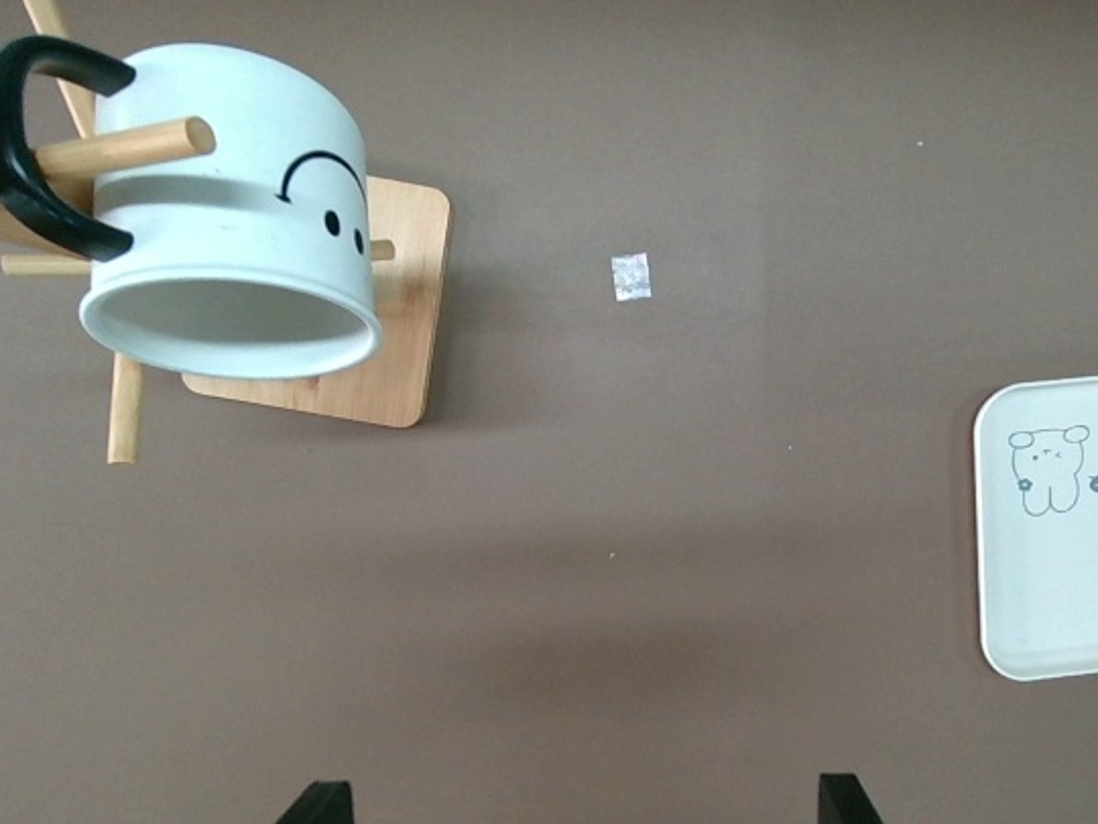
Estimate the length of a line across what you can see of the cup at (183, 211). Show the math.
Real span ≈ 11.6 cm
Edges: (183, 45), (183, 371)
Span in the image = 371 - 45 = 326 px
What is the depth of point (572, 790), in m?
0.59
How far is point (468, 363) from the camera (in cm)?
54.4
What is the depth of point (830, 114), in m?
0.53
